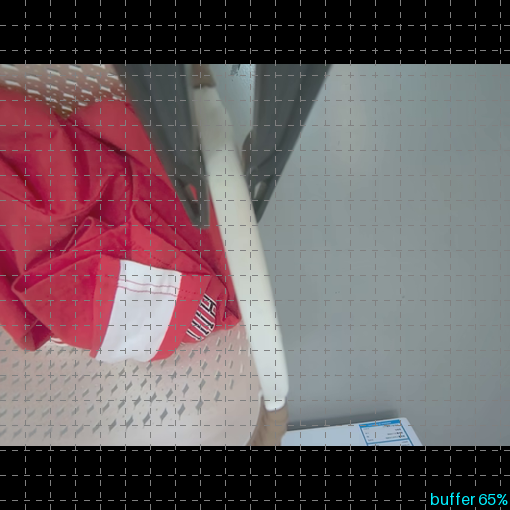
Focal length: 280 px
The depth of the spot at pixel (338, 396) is 30.7 cm.
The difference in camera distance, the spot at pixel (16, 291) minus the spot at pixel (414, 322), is -13.1 cm.
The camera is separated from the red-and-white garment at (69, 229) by 16.1 cm.
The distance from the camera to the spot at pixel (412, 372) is 29.8 cm.
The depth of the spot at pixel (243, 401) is 15.8 cm.
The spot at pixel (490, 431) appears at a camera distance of 32.5 cm.
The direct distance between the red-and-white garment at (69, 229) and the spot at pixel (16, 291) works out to 4.6 cm.
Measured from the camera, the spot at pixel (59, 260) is 15.5 cm away.
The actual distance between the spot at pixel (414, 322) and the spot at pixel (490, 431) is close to 17.1 cm.
